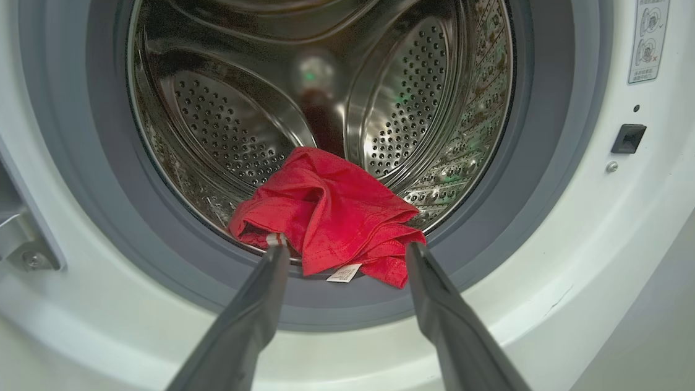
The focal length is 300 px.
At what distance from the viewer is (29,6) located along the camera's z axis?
124 mm

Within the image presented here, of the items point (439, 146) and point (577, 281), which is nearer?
point (577, 281)

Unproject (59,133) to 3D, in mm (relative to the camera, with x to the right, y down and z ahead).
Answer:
(-144, -31, 149)

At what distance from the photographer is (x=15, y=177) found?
152 mm

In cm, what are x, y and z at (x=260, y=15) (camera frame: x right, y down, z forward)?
(-12.0, -24.5, 41.4)

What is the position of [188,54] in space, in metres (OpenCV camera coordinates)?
(-0.230, -0.203, 0.440)

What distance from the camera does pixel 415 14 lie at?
1.498 feet

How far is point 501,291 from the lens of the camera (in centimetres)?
26.9

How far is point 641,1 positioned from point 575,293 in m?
0.226

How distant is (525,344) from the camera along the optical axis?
0.284 m

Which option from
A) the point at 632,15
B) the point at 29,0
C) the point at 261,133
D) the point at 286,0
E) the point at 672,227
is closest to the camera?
the point at 29,0

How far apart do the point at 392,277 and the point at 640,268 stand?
0.228 meters

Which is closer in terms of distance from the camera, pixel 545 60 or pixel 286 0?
pixel 545 60

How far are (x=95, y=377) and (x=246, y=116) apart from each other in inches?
15.31

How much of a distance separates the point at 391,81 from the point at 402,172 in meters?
0.174

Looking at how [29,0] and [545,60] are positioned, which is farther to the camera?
[545,60]

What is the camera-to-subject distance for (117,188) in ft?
0.557

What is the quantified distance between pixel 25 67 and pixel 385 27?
425 millimetres

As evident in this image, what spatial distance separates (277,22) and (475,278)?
408 mm

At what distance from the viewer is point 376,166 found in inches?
23.22

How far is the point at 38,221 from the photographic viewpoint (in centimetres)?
16.5

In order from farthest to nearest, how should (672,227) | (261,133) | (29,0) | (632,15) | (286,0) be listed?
1. (261,133)
2. (286,0)
3. (672,227)
4. (632,15)
5. (29,0)

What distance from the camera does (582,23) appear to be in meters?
0.169
